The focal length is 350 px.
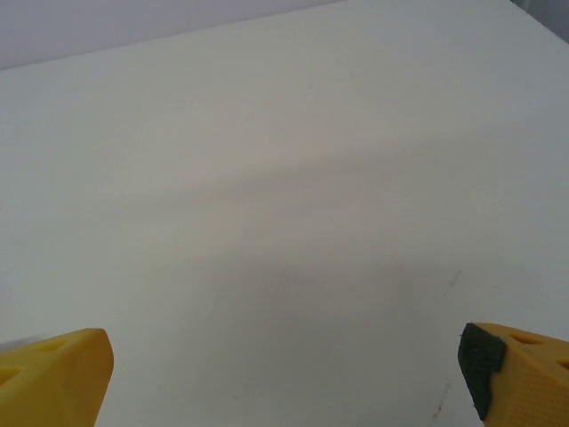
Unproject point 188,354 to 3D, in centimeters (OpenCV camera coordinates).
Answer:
(-5.0, 7.2, 17.5)

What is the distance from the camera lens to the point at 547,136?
0.238 metres

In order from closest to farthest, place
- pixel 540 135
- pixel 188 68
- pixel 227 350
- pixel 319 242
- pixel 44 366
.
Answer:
pixel 44 366 → pixel 227 350 → pixel 319 242 → pixel 540 135 → pixel 188 68

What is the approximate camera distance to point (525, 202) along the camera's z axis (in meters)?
0.207

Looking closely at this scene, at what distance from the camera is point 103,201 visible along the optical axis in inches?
9.77

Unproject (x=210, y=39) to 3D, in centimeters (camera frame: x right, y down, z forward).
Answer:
(-8.4, -19.2, 38.2)

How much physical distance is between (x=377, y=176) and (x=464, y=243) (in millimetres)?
69

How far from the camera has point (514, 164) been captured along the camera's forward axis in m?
0.226

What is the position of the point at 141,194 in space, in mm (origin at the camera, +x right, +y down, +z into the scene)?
(-104, -13, 248)

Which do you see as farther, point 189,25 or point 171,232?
point 189,25

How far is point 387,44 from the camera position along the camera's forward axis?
1.091ft

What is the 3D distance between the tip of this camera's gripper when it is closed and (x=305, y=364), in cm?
8.2

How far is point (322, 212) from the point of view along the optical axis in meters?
0.220

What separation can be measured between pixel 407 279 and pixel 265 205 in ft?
0.322

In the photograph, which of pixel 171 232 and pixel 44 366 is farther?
pixel 171 232

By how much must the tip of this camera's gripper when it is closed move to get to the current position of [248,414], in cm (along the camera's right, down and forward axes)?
(-1.8, 5.5, 6.2)

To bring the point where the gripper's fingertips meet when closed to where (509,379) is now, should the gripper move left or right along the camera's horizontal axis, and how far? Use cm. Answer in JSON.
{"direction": "right", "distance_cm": 4.8}

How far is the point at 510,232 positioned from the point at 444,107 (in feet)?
0.389

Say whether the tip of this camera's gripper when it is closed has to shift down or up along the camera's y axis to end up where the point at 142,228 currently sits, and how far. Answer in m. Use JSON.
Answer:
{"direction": "up", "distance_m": 0.026}

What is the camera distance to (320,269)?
196 millimetres

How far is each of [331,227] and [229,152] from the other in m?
0.103

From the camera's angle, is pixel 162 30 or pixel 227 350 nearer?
pixel 227 350

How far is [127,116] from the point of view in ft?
1.013

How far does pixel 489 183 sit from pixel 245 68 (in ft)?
0.778

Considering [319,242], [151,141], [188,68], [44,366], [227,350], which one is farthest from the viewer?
[188,68]

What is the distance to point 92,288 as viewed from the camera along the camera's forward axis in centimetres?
20.5

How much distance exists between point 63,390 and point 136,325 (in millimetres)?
120
